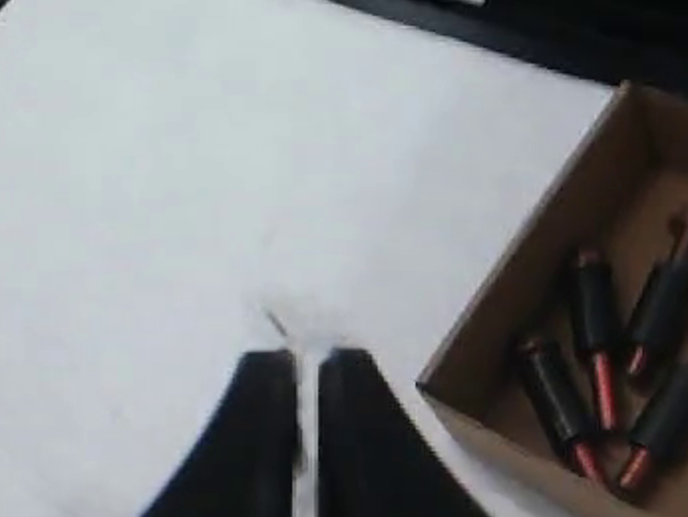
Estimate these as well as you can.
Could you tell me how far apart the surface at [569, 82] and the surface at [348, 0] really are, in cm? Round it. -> 15
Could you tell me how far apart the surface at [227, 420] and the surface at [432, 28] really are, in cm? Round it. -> 45
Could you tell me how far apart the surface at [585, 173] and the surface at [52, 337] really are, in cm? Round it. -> 28
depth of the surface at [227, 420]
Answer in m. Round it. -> 0.10
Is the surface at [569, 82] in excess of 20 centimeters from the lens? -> Yes
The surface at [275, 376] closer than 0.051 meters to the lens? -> No
